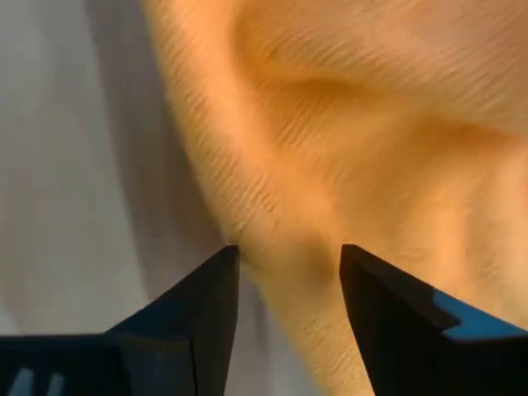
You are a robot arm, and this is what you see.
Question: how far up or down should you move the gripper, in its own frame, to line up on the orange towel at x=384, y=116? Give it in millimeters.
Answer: 41 millimeters up

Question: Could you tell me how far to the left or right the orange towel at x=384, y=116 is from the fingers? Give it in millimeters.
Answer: 28 millimeters to the right

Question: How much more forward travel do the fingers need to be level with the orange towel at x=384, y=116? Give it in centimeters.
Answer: 1.5 centimeters

